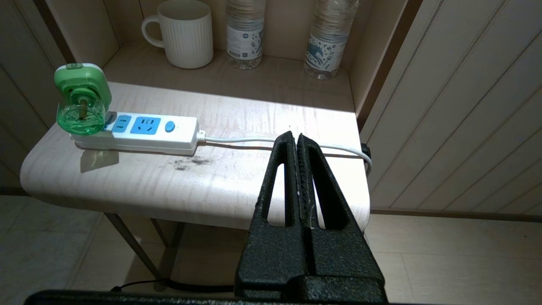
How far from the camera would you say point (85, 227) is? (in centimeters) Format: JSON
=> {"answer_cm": 98.7}
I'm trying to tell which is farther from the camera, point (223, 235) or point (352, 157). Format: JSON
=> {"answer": "point (223, 235)"}
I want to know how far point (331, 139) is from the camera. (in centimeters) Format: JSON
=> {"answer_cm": 42.7}
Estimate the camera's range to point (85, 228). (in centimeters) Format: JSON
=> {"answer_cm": 98.4}
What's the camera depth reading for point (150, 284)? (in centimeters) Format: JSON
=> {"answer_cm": 88.8}
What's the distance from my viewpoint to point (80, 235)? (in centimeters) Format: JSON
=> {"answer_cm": 96.5}
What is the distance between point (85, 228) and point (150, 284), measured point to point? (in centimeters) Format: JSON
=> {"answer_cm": 32.9}
